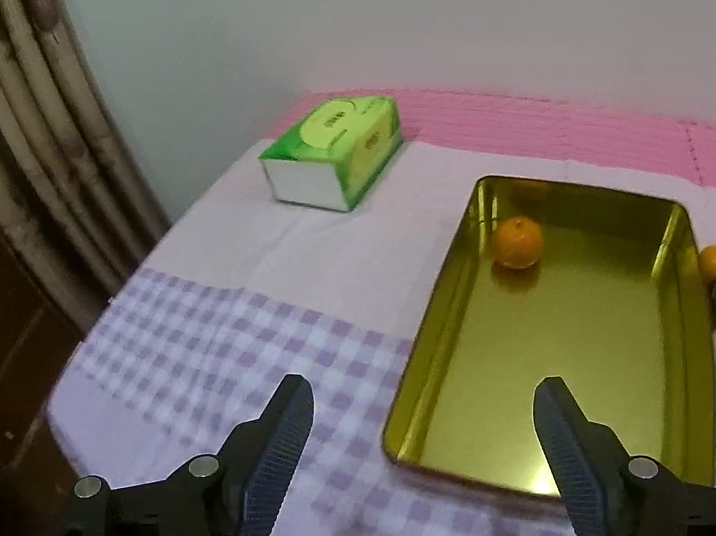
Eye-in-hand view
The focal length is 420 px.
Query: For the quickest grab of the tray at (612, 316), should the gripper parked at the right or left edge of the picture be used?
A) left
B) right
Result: B
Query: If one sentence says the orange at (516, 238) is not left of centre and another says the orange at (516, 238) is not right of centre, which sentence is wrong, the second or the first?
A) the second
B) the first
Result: A
